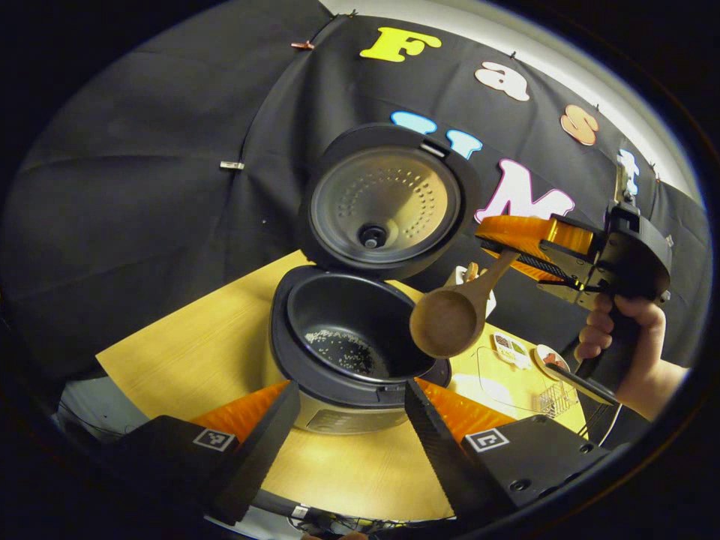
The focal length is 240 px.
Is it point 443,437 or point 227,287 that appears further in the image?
point 227,287

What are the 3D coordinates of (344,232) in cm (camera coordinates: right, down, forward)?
(-2.2, -6.2, 34.6)

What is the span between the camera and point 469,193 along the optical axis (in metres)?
0.28

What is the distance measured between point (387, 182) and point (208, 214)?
30.42 inches

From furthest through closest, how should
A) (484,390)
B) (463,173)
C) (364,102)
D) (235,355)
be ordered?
1. (364,102)
2. (484,390)
3. (235,355)
4. (463,173)

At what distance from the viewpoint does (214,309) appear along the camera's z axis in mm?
388

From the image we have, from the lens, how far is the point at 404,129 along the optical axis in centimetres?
21.7

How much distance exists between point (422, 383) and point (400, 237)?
10.49 inches

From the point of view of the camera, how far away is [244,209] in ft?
2.73

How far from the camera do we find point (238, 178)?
782 mm

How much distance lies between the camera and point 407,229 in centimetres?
35.1

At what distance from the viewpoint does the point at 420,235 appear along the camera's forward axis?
358mm

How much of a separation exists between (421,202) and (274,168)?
2.321 feet

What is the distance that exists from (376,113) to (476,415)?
0.96 meters

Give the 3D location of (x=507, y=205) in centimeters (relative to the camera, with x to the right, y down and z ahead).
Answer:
(52.6, -26.1, 71.1)

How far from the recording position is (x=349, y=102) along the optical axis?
0.70m

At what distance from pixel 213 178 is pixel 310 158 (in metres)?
0.37

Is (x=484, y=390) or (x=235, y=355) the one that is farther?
(x=484, y=390)

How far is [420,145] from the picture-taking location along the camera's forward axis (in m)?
0.23

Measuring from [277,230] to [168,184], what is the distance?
0.46 m

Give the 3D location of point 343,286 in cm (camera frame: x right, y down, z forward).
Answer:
(-2.5, 2.8, 37.1)

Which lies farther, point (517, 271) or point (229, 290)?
point (517, 271)

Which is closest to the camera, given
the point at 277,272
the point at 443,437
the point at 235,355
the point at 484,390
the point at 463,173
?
the point at 443,437
